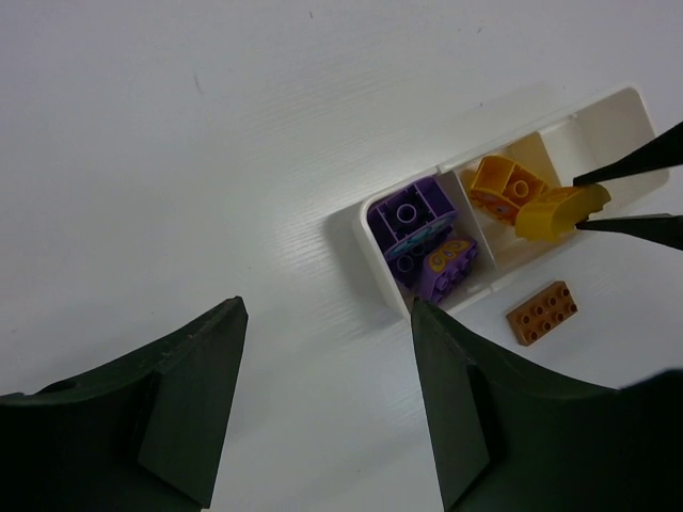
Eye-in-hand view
If a hook dragged the brown lego at pixel (551, 306) horizontally until it lined up with the picture's centre, would it move right or left?
left
Suppose the picture is rotated 270 degrees counterclockwise. Is the purple brick at pixel (446, 266) then in the bottom or top half?
bottom
An instruction says 'move ___ from the brown lego at pixel (551, 306) to reach the purple brick at pixel (446, 266)' in the camera's view. Which word would make it wrong, right or left?
right
To centre the yellow lego at pixel (546, 218), which direction would be counterproductive to pan, left or right?
left
